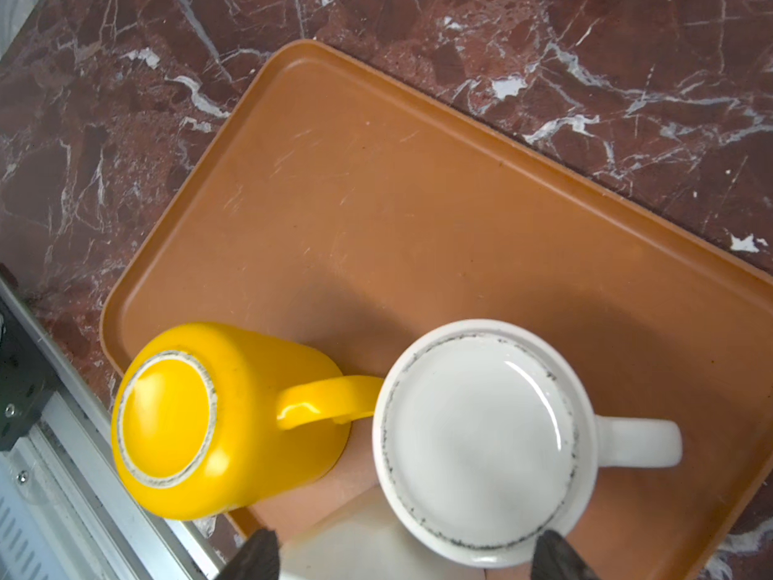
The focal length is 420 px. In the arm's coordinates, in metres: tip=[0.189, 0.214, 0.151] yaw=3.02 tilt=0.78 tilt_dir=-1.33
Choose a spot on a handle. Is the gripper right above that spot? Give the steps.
Handle: at (634, 441)
Spot straight below the gripper: (449, 503)
Error right in the image ≈ 0.063 m
Error up in the image ≈ 0.020 m
Image right, in the arm's axes = (cos(yaw), sin(yaw)) = (cos(3.02), sin(3.02)) = (-0.993, 0.121)
Image up, in the arm's axes = (-sin(yaw), cos(yaw)) = (-0.121, -0.993)
Move = error right * image right + error up * image up = 0.063 * (-0.993, 0.121) + 0.020 * (-0.121, -0.993) = (-0.065, -0.012) m
Goal = tip + move = (0.189, 0.214) + (-0.065, -0.012) = (0.124, 0.202) m
Distance to move = sqrt((-0.065)^2 + (-0.012)^2) = 0.066 m
Lined up (within 0.02 m)? 0.066 >= 0.02, so no
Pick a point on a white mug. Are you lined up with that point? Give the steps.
White mug: at (495, 444)
Spot straight below the gripper: (449, 503)
Error right in the image ≈ 0.017 m
Error up in the image ≈ 0.019 m
Image right, in the arm's axes = (cos(yaw), sin(yaw)) = (cos(3.02), sin(3.02)) = (-0.993, 0.121)
Image up, in the arm's axes = (-sin(yaw), cos(yaw)) = (-0.121, -0.993)
Move = error right * image right + error up * image up = 0.017 * (-0.993, 0.121) + 0.019 * (-0.121, -0.993) = (-0.019, -0.017) m
Goal = tip + move = (0.189, 0.214) + (-0.019, -0.017) = (0.170, 0.197) m
Distance to move = sqrt((-0.019)^2 + (-0.017)^2) = 0.025 m
Lined up (within 0.02 m)? 0.025 >= 0.02, so no
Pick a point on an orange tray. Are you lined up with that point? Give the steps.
Orange tray: at (359, 220)
Spot straight below the gripper: (449, 503)
Error right in the image ≈ -0.073 m
Error up in the image ≈ 0.148 m
Image right, in the arm's axes = (cos(yaw), sin(yaw)) = (cos(3.02), sin(3.02)) = (-0.993, 0.121)
Image up, in the arm's axes = (-sin(yaw), cos(yaw)) = (-0.121, -0.993)
Move = error right * image right + error up * image up = -0.073 * (-0.993, 0.121) + 0.148 * (-0.121, -0.993) = (0.055, -0.156) m
Goal = tip + move = (0.189, 0.214) + (0.055, -0.156) = (0.244, 0.058) m
Distance to move = sqrt(0.055^2 + (-0.156)^2) = 0.165 m
Lined up (within 0.02 m)? 0.165 >= 0.02, so no
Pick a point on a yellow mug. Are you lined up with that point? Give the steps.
Yellow mug: at (235, 408)
Spot straight below the gripper: (449, 503)
Error right in the image ≈ -0.084 m
Error up in the image ≈ 0.032 m
Image right, in the arm's axes = (cos(yaw), sin(yaw)) = (cos(3.02), sin(3.02)) = (-0.993, 0.121)
Image up, in the arm's axes = (-sin(yaw), cos(yaw)) = (-0.121, -0.993)
Move = error right * image right + error up * image up = -0.084 * (-0.993, 0.121) + 0.032 * (-0.121, -0.993) = (0.080, -0.042) m
Goal = tip + move = (0.189, 0.214) + (0.080, -0.042) = (0.269, 0.172) m
Distance to move = sqrt(0.080^2 + (-0.042)^2) = 0.090 m
Lined up (within 0.02 m)? 0.090 >= 0.02, so no
